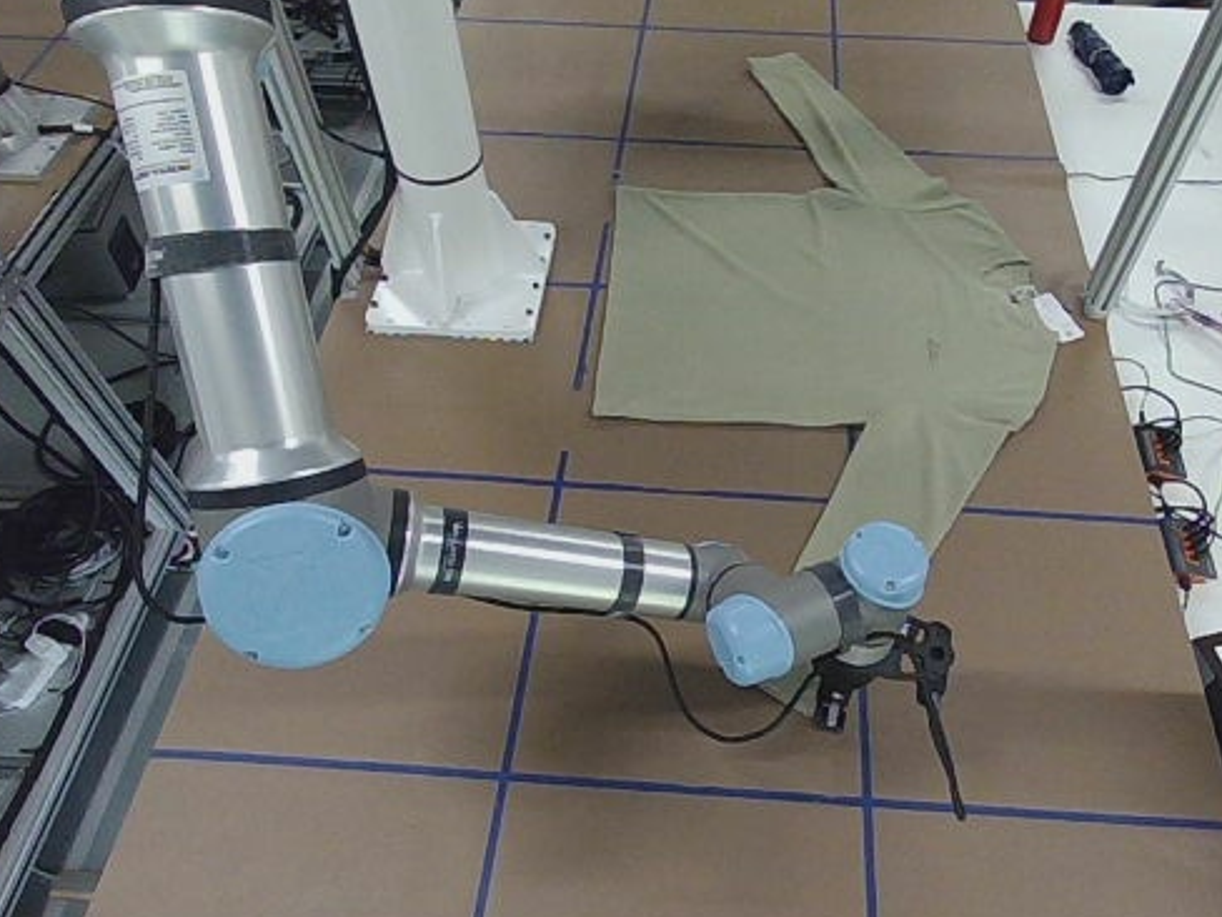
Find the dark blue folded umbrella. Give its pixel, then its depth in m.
(1090, 46), 2.045 m
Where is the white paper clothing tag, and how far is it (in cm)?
(1052, 311), 144.5 cm
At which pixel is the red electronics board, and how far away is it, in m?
(1158, 444), 1.378 m
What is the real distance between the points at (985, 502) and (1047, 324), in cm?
37.3
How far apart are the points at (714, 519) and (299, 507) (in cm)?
69.6
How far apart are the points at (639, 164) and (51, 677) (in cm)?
153.9
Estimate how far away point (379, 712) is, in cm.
106.1
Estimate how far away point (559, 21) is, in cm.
195.9
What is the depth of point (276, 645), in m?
0.604
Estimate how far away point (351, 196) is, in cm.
137.2
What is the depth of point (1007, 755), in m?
1.039
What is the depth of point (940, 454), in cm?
127.8
